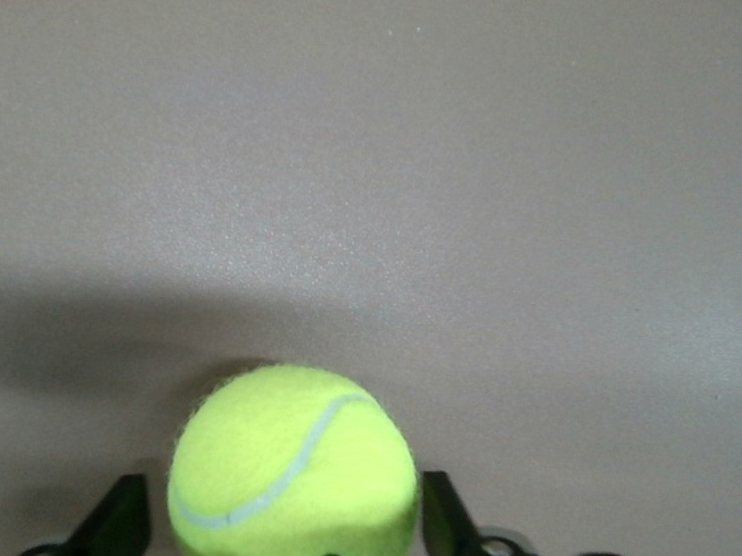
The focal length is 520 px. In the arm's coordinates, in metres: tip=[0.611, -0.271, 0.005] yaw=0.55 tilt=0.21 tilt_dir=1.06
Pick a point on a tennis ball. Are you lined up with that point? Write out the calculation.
Tennis ball: pixel (292, 490)
Spot straight below the gripper: (286, 507)
Gap right in the image ~ -0.004 m
Gap up in the image ~ 0.021 m
Image right, in the arm's axes = (cos(yaw), sin(yaw)) = (cos(0.55), sin(0.55)) = (0.853, 0.523)
Image up, in the arm's axes = (-sin(yaw), cos(yaw)) = (-0.523, 0.853)
Move = gap right * image right + gap up * image up = -0.004 * (0.853, 0.523) + 0.021 * (-0.523, 0.853) = (-0.014, 0.016) m
New position = tip + move = (0.611, -0.271) + (-0.014, 0.016) = (0.597, -0.255) m
Distance to move = sqrt((-0.014)**2 + 0.016**2) = 0.021 m
Lined up (within 0.02 m)? 0.021 >= 0.02, so no
